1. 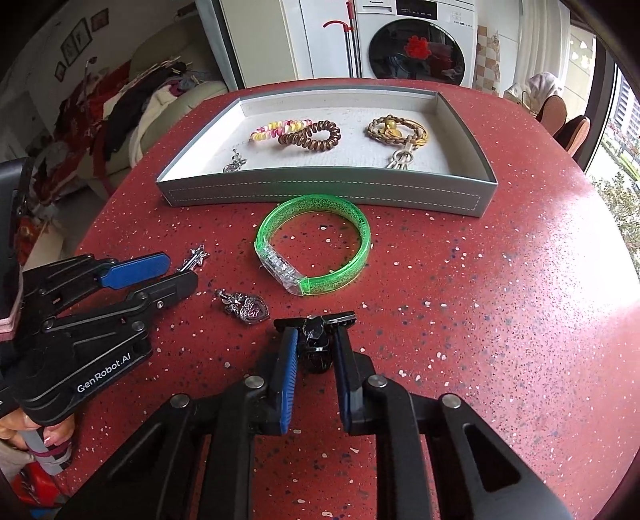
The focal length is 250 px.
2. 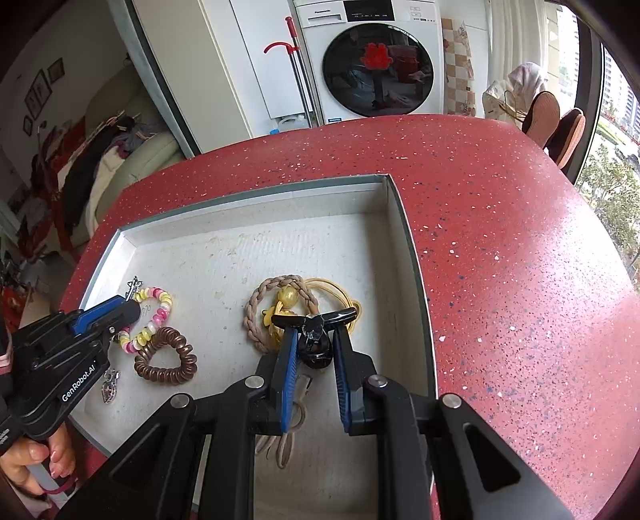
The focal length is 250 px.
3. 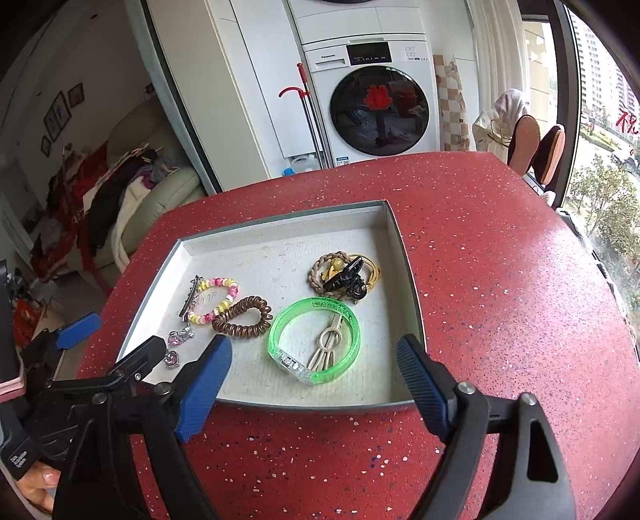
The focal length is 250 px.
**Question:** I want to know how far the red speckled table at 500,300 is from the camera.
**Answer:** Approx. 17.7 cm

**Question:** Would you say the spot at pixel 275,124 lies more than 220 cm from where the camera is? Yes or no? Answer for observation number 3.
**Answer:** No

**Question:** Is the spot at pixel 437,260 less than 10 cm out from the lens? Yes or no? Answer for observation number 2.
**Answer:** No

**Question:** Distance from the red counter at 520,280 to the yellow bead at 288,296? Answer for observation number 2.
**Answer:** Approx. 16.2 cm

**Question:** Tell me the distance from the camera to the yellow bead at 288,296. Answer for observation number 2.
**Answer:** Approx. 14.4 cm

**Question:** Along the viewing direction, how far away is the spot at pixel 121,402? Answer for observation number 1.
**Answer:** Approx. 12.1 cm

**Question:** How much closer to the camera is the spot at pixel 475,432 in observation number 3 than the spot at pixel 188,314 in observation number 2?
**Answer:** 11.9 cm

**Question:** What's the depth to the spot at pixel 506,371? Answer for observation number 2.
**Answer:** Approx. 10.2 cm

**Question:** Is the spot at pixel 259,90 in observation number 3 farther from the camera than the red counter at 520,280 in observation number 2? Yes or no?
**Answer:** Yes

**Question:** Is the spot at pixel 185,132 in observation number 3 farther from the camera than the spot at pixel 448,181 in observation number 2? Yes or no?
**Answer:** Yes

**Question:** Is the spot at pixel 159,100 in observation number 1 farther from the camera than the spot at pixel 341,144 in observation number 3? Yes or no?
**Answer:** No

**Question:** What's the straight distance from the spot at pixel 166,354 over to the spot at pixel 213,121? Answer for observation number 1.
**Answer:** Approx. 27.3 cm

